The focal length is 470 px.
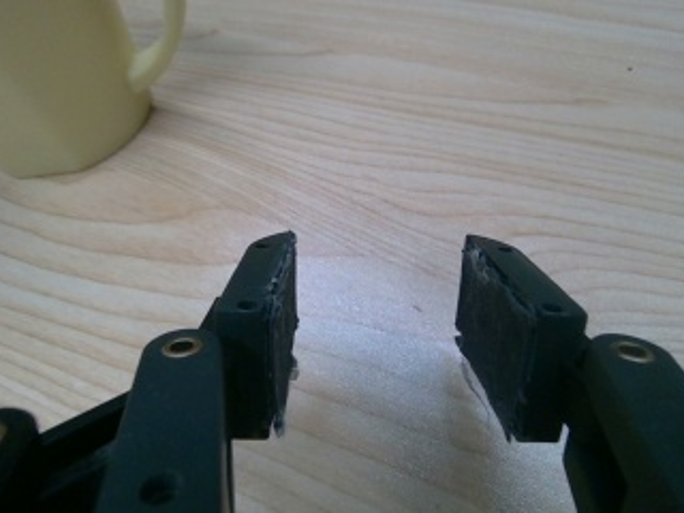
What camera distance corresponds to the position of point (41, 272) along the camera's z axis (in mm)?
154

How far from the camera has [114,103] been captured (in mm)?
172

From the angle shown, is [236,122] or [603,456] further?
[236,122]

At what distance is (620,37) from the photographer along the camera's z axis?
7.45 inches

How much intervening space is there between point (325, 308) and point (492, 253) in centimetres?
5.6

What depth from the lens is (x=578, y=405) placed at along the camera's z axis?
0.072m

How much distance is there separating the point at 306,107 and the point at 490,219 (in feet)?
0.288

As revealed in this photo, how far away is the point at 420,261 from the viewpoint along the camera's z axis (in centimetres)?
13.9

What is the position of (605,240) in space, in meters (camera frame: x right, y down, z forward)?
(0.077, -0.005, 0.136)

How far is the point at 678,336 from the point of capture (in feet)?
0.387

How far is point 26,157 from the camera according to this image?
17.0cm

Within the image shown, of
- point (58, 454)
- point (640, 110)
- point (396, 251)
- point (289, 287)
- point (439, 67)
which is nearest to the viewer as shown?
point (58, 454)

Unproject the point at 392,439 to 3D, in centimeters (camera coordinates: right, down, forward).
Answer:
(1.2, 4.4, 11.2)

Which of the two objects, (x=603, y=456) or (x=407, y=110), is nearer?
(x=603, y=456)

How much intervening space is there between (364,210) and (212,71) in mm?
111

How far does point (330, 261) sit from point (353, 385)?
0.130ft

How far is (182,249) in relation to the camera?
0.502 feet
